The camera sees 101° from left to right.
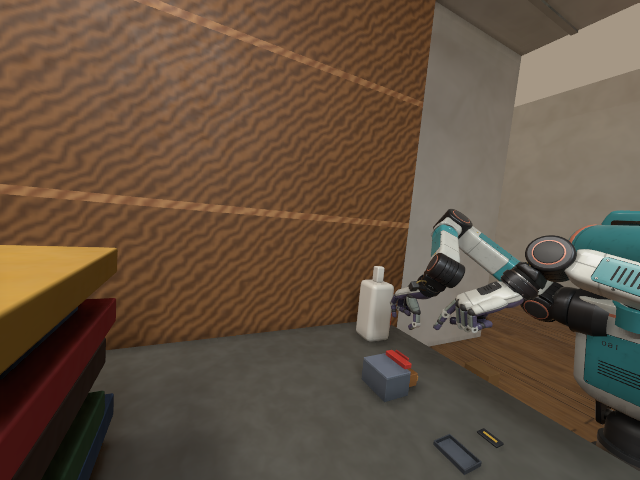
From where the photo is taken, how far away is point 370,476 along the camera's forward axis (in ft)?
1.52

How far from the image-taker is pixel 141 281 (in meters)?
0.79

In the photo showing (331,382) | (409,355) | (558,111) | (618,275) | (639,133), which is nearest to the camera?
(618,275)

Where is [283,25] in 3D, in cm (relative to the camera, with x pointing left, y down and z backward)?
(12.3, -72.4, -88.7)

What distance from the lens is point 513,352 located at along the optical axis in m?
2.63

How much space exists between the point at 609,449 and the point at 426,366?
1.546ft

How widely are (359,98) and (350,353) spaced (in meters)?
0.96

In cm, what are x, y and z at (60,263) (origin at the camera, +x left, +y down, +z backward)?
(31.8, 2.9, -32.1)

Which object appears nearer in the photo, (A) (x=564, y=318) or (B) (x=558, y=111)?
(A) (x=564, y=318)

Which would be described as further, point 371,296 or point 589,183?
point 589,183

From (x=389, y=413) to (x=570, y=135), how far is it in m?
5.47

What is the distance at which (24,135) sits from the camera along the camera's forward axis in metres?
0.65

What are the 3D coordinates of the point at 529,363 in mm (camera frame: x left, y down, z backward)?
(-1939, 1143, -2430)

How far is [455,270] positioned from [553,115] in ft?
17.89

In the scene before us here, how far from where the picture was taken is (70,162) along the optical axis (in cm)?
69.2

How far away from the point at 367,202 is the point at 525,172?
16.338 feet

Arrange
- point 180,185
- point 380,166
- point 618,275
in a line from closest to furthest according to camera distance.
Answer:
point 618,275, point 180,185, point 380,166

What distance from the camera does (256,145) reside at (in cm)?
89.3

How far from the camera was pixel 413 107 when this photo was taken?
116.8 cm

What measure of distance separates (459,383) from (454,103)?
242.9cm

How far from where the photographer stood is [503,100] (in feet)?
8.71

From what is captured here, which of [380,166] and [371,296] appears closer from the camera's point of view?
[371,296]

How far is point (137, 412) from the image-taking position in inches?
21.89
